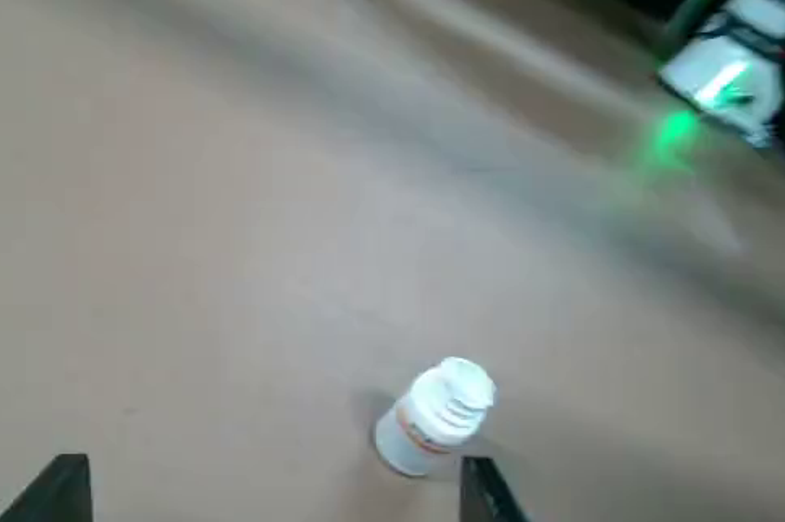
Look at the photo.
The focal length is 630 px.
| the vitamin box @ column 437, row 417 aperture needed | 3.2 cm |
| the vitamin box @ column 437, row 417 overall length | 6.2 cm |
| the vitamin box @ column 437, row 417 camera range | 26.9 cm |
